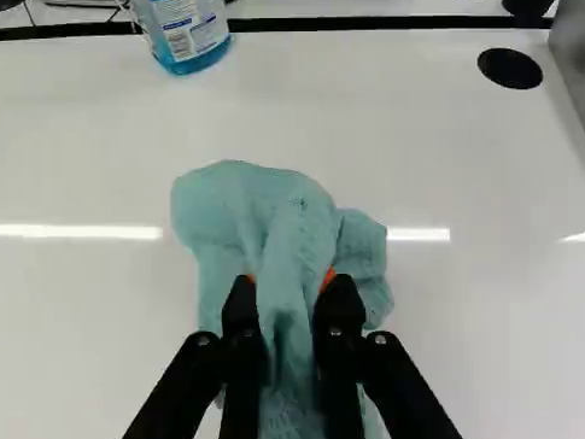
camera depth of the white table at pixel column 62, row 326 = 25.1 cm.
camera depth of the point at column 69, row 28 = 45.1 cm.
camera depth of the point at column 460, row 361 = 24.0 cm.
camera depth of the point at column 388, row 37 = 43.6 cm.
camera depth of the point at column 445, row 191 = 31.5 cm.
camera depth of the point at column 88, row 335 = 24.8 cm.
